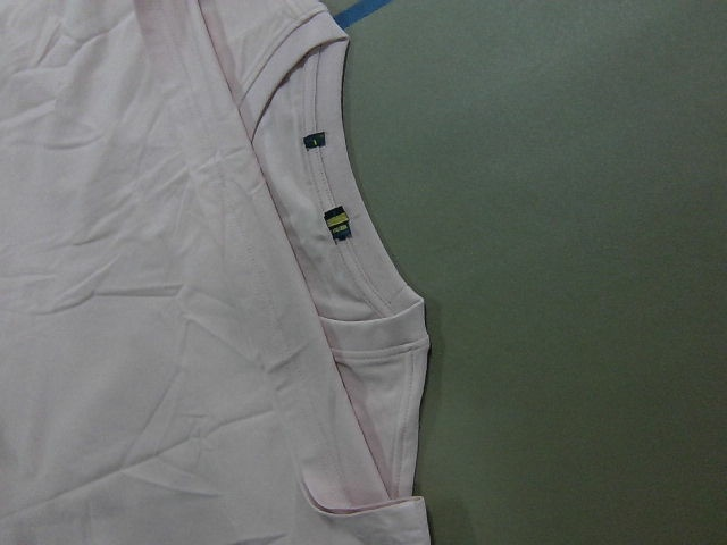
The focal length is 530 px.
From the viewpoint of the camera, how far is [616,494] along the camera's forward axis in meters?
0.240

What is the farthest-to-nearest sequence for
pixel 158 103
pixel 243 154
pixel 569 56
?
pixel 158 103 > pixel 243 154 > pixel 569 56

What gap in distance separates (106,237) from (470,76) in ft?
0.830

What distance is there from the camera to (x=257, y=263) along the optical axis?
307mm

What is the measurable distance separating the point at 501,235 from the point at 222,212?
0.542ft

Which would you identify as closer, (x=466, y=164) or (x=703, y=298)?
(x=703, y=298)

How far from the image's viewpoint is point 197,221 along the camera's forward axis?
32.5cm

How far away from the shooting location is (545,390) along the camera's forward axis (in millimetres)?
252

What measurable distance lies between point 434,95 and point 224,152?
13.1 cm

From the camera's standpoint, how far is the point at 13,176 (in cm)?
38.2

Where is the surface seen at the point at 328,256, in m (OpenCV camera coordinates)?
(-0.020, -0.008, 0.293)

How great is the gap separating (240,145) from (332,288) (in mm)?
105

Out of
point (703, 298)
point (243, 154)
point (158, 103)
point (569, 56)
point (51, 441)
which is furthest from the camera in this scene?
point (51, 441)

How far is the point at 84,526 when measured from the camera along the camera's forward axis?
35.0 cm

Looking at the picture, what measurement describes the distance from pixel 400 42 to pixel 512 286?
14.4cm

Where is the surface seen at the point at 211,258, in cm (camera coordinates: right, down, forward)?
(-9.3, -0.8, 32.1)

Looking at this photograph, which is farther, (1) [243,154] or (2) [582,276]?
(1) [243,154]

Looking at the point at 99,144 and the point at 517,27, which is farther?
the point at 99,144

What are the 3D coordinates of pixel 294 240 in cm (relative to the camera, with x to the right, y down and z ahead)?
(-4.0, -1.8, 30.2)

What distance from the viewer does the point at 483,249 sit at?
0.868 ft

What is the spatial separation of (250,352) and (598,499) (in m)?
0.196

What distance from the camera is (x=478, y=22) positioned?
268 mm

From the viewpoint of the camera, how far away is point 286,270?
11.76 inches
